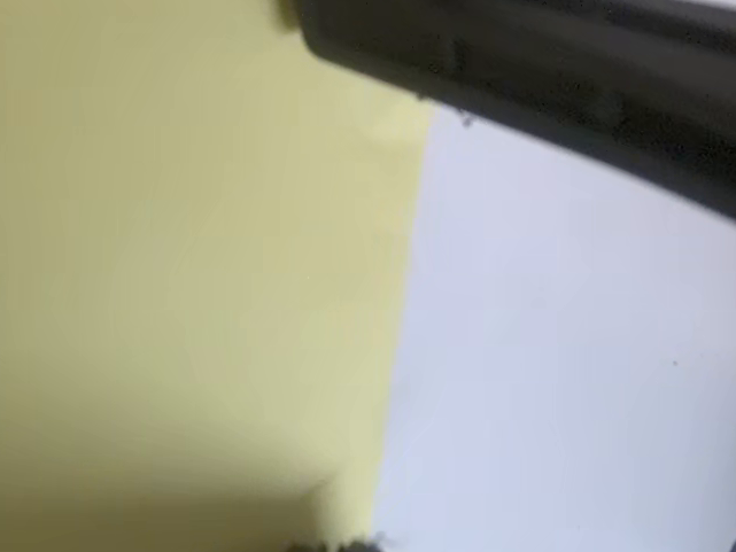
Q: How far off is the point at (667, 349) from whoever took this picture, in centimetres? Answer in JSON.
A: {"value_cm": 17.6}
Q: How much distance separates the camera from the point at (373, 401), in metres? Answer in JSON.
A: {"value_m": 0.106}
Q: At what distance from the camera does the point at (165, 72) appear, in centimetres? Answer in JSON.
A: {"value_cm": 7.0}
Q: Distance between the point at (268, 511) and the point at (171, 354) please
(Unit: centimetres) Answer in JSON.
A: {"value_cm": 2.7}
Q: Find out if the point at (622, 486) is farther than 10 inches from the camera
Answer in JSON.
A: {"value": false}
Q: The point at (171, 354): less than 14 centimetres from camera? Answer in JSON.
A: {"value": true}
